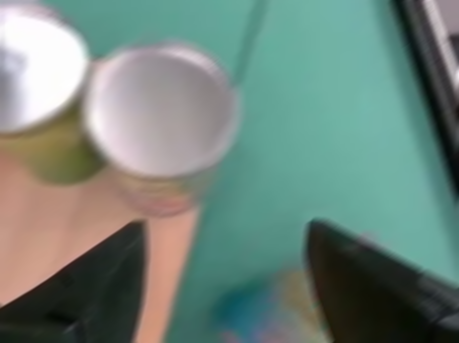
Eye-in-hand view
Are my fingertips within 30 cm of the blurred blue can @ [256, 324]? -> Yes.
